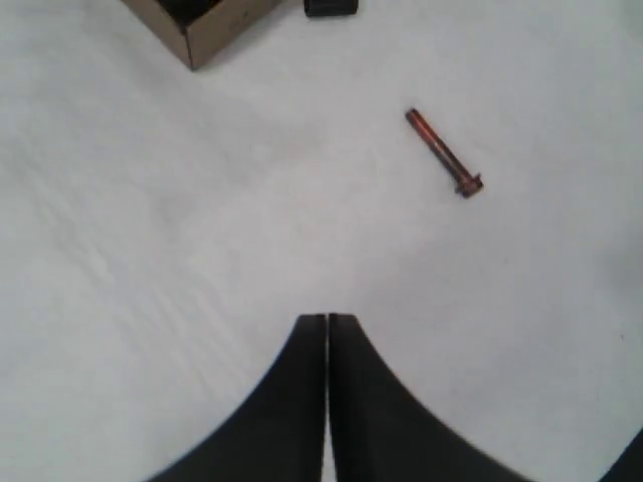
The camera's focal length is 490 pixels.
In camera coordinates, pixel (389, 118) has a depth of 0.337m.
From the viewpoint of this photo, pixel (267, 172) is 0.318m away.
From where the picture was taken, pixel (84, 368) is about 0.288m away.
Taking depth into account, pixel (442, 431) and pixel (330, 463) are 0.267m apart.
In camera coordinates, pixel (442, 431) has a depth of 0.071m.
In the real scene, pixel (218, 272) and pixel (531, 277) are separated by 0.213m, point to point.
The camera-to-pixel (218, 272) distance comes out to 0.307m.
